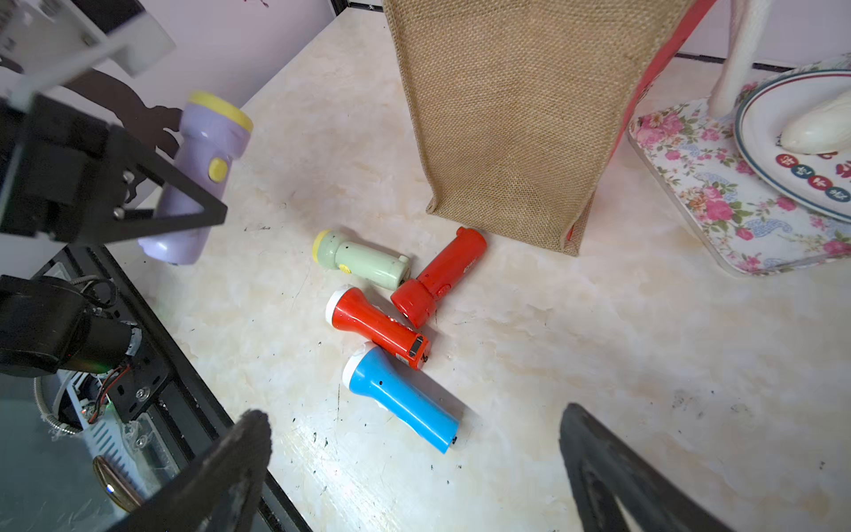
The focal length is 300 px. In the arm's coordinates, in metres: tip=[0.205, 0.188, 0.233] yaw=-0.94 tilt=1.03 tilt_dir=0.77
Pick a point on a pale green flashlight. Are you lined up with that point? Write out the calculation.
Pale green flashlight: at (382, 268)
Where the gripper would land if lowered vertically: (467, 444)
Offset right in the picture ≈ -0.080 m
Offset up in the picture ≈ 0.161 m
Picture right, in the arm's axes = (cos(yaw), sin(yaw)) = (cos(-0.94), sin(-0.94)) = (0.590, -0.808)
Picture up, in the arm's axes = (-sin(yaw), cos(yaw)) = (0.808, 0.590)
Move = offset right * picture right + offset up * picture up = -0.080 * (0.590, -0.808) + 0.161 * (0.808, 0.590) = (0.083, 0.160) m
Goal = tip + move = (0.205, 0.188) + (0.083, 0.160) = (0.288, 0.348) m
Length of the move = sqrt(0.083^2 + 0.160^2) = 0.180 m
Lined up (within 0.02 m)? 0.180 >= 0.02, so no
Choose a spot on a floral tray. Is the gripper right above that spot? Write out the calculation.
Floral tray: at (763, 235)
Where the gripper would land if lowered vertically: (467, 444)
Offset right in the picture ≈ 0.311 m
Offset up in the picture ≈ 0.170 m
Picture right, in the arm's axes = (cos(yaw), sin(yaw)) = (cos(-0.94), sin(-0.94)) = (0.590, -0.808)
Picture up, in the arm's axes = (-sin(yaw), cos(yaw)) = (0.808, 0.590)
Move = offset right * picture right + offset up * picture up = 0.311 * (0.590, -0.808) + 0.170 * (0.808, 0.590) = (0.321, -0.151) m
Goal = tip + move = (0.205, 0.188) + (0.321, -0.151) = (0.526, 0.037) m
Length of the move = sqrt(0.321^2 + (-0.151)^2) = 0.355 m
Lined up (within 0.02 m)? 0.355 >= 0.02, so no
